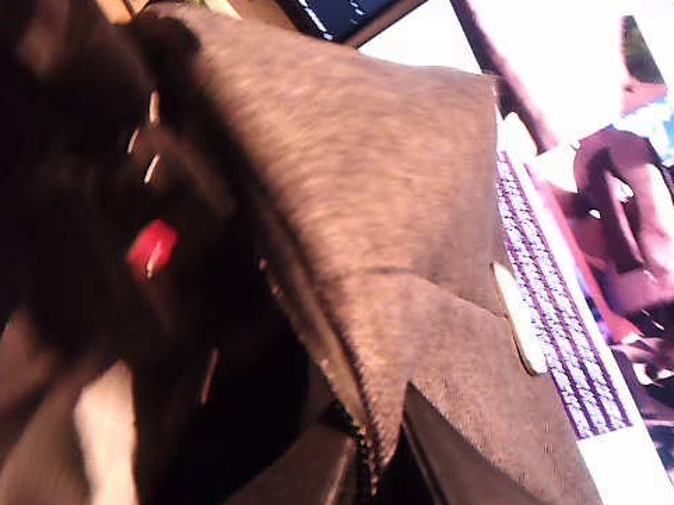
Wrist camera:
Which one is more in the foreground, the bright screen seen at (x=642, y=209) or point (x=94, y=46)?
point (x=94, y=46)

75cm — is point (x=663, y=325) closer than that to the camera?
yep

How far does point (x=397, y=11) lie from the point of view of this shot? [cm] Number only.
61.4

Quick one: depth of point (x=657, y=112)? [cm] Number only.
52.0

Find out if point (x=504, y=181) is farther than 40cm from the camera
yep

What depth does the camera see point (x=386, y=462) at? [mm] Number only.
103

